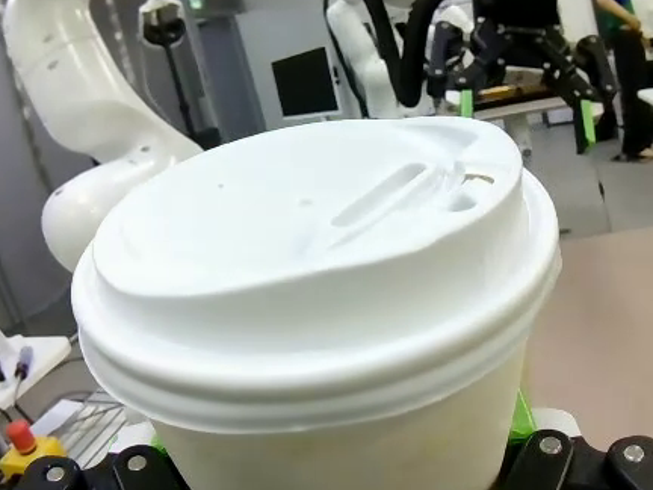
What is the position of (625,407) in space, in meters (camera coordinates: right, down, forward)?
(0.240, 0.132, 0.385)

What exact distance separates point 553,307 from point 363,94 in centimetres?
152.7

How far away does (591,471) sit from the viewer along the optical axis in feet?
0.302

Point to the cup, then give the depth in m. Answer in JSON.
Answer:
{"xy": [315, 309], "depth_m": 0.067}

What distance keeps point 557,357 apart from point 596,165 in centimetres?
378.5

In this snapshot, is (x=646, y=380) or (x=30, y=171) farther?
(x=30, y=171)

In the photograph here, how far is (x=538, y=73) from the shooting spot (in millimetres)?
400

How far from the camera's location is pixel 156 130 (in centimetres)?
61.8

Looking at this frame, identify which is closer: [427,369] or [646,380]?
[427,369]

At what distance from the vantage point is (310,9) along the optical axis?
5864 millimetres

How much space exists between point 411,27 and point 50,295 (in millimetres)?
3461

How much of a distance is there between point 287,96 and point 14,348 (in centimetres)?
246.3

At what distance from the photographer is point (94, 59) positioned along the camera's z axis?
21.80 inches

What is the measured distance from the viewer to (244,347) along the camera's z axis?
6.8cm

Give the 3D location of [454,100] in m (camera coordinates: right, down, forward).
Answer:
(0.100, -0.112, 0.409)

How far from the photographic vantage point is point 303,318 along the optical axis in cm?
6.7

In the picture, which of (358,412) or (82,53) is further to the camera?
(82,53)

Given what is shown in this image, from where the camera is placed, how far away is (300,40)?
600.9cm
